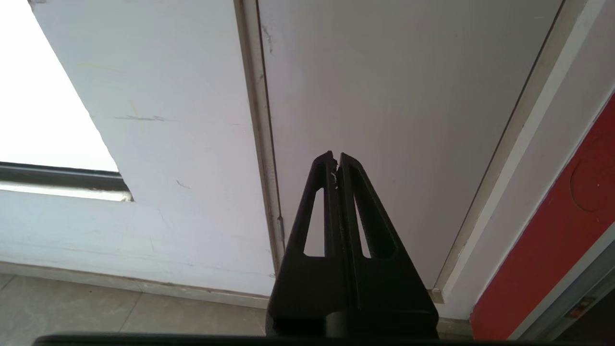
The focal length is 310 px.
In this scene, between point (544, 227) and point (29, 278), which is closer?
point (544, 227)

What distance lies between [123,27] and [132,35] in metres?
0.018

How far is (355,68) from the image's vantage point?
61.6cm

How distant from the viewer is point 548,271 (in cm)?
66.0

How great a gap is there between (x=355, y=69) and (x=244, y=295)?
920mm

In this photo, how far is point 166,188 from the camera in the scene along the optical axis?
33.82 inches

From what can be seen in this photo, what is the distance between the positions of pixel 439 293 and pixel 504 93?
2.291 ft

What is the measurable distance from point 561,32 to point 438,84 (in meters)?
0.203

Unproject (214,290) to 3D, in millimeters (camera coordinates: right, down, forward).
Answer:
(-354, 428, 1181)

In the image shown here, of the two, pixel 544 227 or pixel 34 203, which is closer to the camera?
pixel 544 227

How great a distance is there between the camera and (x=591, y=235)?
22.00 inches

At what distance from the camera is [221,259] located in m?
1.046

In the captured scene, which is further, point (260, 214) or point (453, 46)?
point (260, 214)

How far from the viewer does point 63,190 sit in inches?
37.55

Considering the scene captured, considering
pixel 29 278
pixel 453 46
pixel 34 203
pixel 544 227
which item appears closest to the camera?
pixel 453 46

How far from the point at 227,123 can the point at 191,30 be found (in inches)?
7.76

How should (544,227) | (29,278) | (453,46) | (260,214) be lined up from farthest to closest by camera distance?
(29,278), (260,214), (544,227), (453,46)

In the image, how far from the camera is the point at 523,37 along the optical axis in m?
0.542

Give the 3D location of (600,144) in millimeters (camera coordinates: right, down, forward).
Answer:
(525, -57, 558)

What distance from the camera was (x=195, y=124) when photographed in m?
0.713

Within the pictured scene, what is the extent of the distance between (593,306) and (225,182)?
0.850 meters

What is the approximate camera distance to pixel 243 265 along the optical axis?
1051 millimetres

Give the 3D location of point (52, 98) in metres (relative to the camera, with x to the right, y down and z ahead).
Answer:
(-0.658, -0.202, 0.803)
